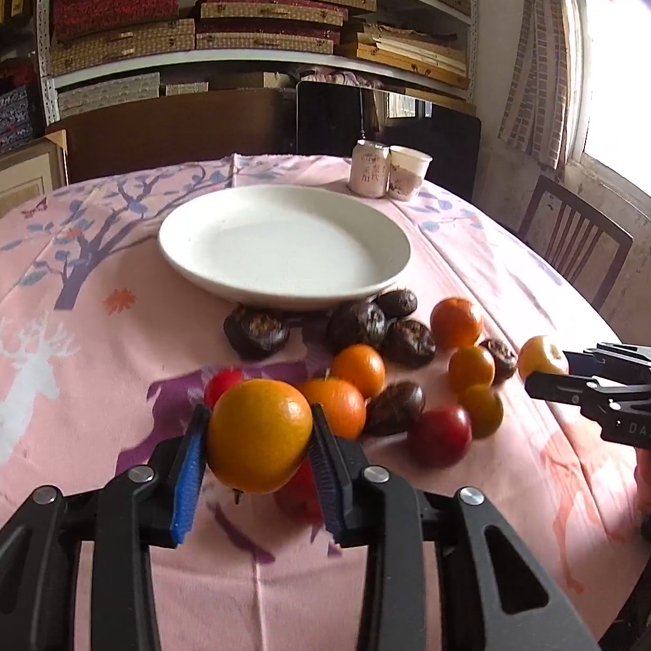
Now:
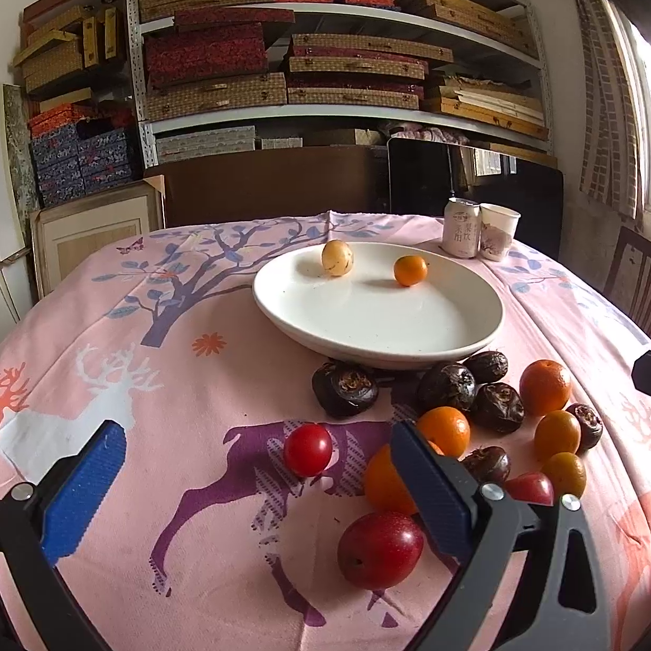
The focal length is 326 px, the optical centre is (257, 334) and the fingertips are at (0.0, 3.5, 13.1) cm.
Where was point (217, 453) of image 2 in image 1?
[142, 409]
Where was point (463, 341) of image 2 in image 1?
[371, 280]
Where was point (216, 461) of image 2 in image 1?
[142, 417]
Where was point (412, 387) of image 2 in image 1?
[322, 325]
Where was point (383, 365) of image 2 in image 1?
[291, 307]
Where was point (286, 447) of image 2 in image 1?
[206, 395]
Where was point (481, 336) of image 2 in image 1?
[389, 274]
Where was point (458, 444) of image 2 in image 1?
[373, 380]
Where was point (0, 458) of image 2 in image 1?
out of view
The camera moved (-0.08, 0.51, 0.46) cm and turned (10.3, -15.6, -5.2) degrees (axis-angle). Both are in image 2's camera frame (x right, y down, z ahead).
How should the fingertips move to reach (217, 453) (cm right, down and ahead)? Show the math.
Match in image 1: (142, 409)
Lens distortion: small
With the camera's turn undone = (142, 409) rotated by (-10.3, 15.6, 5.2) degrees = (223, 461)
Disparity in y = 461 - 453 = 8 px, too small to triangulate
Depth ≈ 19.8 cm
Right of the camera ≈ -2.6 cm
Down from the camera ≈ 7.6 cm
From the fingertips = (right, down, depth) - fingertips = (-2.6, 7.6, 19.8) - (0.0, 3.5, 13.1) = (-2.6, 4.1, 6.7) cm
Between the fingers? no
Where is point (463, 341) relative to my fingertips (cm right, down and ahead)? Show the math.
Match in image 1: (371, 280)
Lens distortion: too large to triangulate
Depth ≈ 24.9 cm
Right of the camera ≈ 18.5 cm
Down from the camera ≈ 0.7 cm
From the fingertips = (right, down, depth) - fingertips = (18.5, 0.7, 24.9) - (0.0, 3.5, 13.1) = (18.5, -2.8, 11.8) cm
Between the fingers? no
